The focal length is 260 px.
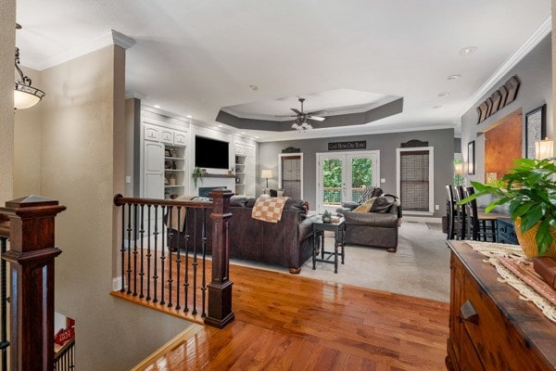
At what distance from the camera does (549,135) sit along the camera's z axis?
101 inches

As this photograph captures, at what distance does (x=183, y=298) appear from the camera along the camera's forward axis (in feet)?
8.79

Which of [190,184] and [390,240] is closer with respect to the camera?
[390,240]

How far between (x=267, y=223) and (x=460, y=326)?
237cm

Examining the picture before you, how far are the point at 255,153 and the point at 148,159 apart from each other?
446cm

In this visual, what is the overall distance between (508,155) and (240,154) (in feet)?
21.3

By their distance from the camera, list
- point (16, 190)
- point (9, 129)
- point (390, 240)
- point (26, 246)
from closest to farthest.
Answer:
point (26, 246) → point (9, 129) → point (16, 190) → point (390, 240)

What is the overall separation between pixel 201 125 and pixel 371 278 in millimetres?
5312

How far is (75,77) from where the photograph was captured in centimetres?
296

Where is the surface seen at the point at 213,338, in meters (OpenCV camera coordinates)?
(-0.49, 1.15, 1.95)

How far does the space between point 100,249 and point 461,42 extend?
454 cm

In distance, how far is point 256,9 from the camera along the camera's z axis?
2.31 metres

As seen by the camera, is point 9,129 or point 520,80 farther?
point 520,80

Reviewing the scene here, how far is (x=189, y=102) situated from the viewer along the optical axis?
5.03 m

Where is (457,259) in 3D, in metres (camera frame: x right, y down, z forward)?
(0.93, 0.38, 1.33)

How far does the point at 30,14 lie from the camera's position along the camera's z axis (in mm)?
2377

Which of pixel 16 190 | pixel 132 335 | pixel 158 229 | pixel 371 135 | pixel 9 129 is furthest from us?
pixel 371 135

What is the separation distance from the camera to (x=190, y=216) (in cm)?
392

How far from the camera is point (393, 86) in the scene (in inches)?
165

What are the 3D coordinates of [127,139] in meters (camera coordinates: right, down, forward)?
(-2.84, -0.87, 4.87)

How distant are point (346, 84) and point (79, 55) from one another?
3541 millimetres

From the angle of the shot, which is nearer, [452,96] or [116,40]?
[116,40]

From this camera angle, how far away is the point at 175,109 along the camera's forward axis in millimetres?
5504
